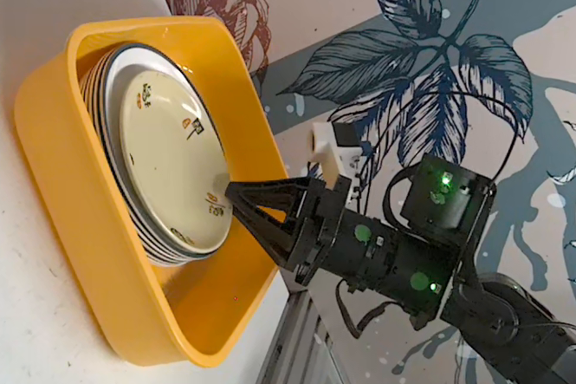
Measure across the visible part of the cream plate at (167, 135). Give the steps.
Physical span: about 15.4 cm
Opposite edges: (138, 74), (213, 250)
Apparent span = sqrt((213 - 138)^2 + (250 - 74)^2) = 191 px
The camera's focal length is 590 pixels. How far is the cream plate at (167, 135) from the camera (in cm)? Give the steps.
Distance = focal length * physical span / apparent span = 590 * 15.4 / 191 = 47.6 cm
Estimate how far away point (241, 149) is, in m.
0.699
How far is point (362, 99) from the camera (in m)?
0.751
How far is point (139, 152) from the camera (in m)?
0.461
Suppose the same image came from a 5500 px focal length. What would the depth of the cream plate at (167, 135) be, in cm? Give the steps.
Distance = focal length * physical span / apparent span = 5500 * 15.4 / 191 = 443.5 cm
